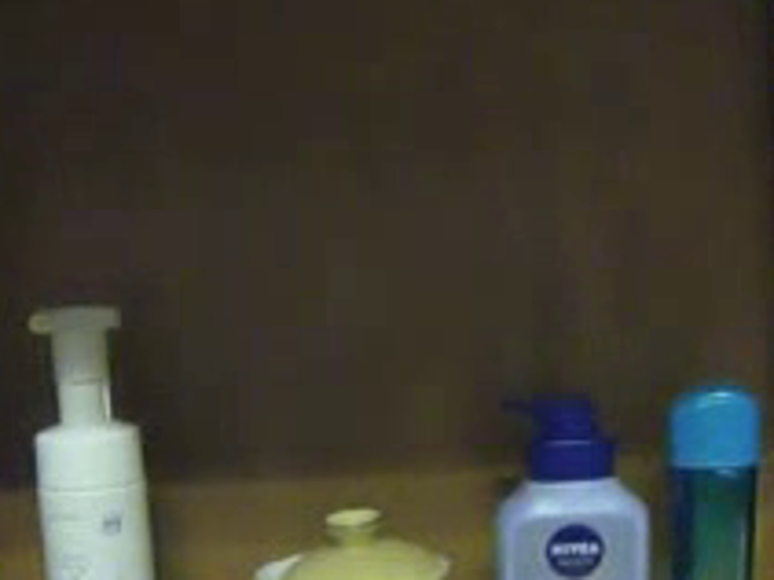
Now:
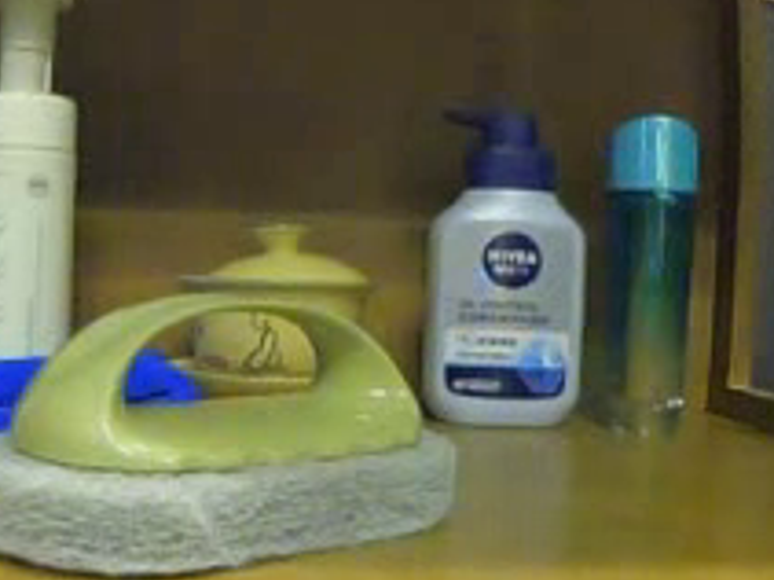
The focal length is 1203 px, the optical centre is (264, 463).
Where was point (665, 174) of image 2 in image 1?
[723, 451]
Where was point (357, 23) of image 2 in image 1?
[415, 270]
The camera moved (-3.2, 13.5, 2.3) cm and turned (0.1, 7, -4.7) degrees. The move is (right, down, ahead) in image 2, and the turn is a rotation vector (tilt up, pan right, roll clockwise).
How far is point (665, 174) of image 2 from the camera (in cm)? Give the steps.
Match in image 1: (723, 451)
Lens distortion: too large to triangulate
Depth by eye ~ 44.3 cm
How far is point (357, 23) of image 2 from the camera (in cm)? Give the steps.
Match in image 1: (415, 270)
Lens distortion: too large to triangulate
Depth by eye ~ 51.9 cm
